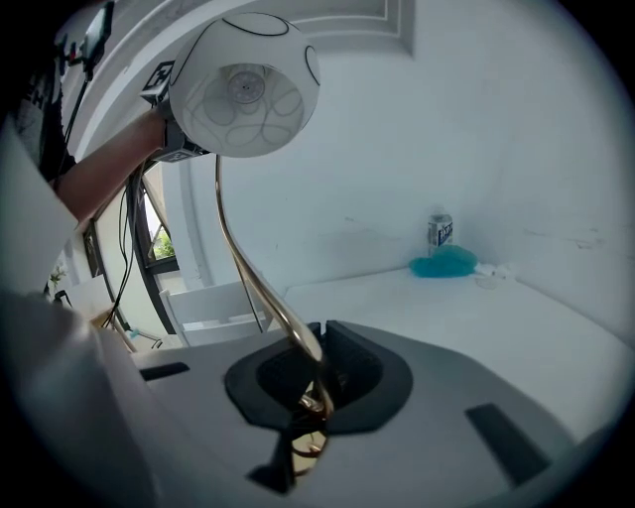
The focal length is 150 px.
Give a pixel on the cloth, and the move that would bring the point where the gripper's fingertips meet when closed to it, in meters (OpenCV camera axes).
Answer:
[444, 262], offset (0.352, -0.024, 0.241)

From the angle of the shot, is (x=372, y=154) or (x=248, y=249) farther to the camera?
(x=248, y=249)

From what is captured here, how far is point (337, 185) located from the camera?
1.330 feet

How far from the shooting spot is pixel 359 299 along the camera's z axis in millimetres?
338

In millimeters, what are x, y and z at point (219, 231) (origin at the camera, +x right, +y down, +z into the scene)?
(-343, -70, 454)

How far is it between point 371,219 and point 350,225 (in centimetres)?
6.5

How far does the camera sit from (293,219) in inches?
17.10

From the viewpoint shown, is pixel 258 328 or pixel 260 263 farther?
pixel 260 263

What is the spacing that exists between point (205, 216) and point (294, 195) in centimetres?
32.9

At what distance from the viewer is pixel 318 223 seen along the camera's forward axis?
0.43 meters

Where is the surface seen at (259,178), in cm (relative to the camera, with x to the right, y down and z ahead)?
(-18.4, -22.5, 40.9)

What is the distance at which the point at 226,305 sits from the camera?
38.4 centimetres

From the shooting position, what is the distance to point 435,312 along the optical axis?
0.23 metres

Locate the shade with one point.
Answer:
[245, 84]

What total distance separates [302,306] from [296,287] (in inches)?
4.78

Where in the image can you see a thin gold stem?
[247,266]

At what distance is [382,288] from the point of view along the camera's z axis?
1.189 ft

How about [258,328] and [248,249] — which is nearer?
[258,328]

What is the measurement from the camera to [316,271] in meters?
0.47

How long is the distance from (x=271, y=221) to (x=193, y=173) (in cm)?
36.5
